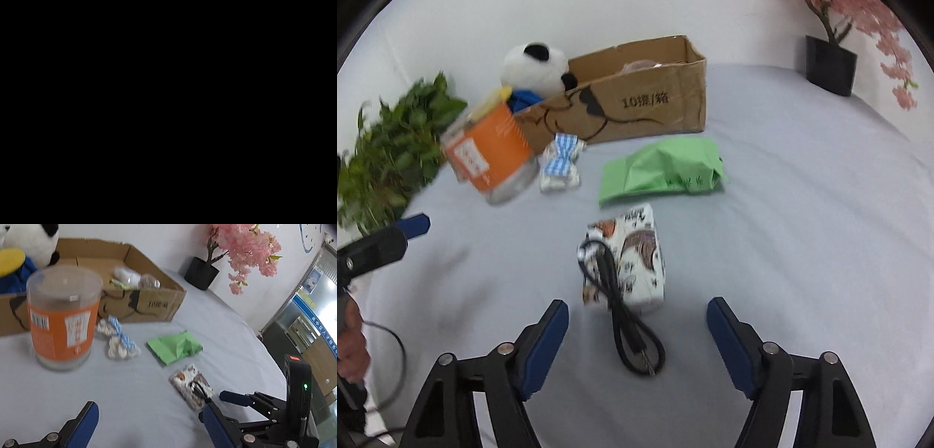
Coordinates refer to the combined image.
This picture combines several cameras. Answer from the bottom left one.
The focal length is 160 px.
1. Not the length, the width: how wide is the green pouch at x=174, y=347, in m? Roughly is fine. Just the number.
0.04
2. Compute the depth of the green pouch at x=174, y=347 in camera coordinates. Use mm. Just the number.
257
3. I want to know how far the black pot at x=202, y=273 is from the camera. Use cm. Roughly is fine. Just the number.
55
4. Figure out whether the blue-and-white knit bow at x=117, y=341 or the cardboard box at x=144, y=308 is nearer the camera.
blue-and-white knit bow
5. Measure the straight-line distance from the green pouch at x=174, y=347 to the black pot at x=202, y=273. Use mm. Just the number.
466
